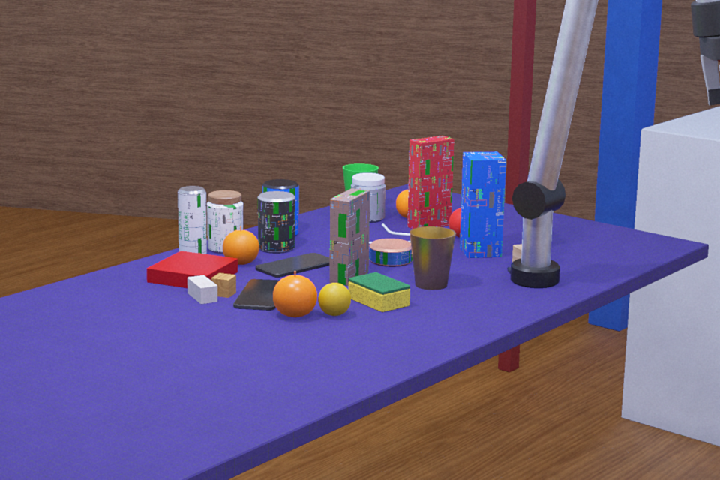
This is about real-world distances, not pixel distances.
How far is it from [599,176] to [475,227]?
222.4 cm

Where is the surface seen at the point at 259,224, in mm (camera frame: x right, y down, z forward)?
(-197, -30, 2751)

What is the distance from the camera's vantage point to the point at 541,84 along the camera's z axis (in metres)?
5.795

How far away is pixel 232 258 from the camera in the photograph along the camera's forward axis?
2.616 meters

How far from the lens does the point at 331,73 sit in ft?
19.634

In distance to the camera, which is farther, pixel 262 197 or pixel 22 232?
pixel 22 232

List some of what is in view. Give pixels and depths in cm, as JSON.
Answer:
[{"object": "box", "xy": [188, 268], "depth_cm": 255.2}, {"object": "ball", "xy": [334, 299], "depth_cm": 235.8}]

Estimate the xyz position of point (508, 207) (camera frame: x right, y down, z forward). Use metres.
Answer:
(0.335, -0.073, 3.134)

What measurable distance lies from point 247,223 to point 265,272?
3651 mm

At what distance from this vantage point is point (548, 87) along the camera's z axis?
2473mm

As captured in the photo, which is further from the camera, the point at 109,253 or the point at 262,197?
the point at 109,253

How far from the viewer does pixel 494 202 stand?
2.716 meters

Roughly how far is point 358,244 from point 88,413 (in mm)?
758

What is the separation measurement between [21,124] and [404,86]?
1.798 metres

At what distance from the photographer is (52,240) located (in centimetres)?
596.3

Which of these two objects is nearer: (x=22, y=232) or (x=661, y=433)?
(x=661, y=433)

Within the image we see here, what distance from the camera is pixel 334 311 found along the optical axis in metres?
2.366

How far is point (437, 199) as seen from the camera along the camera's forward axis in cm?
293.6
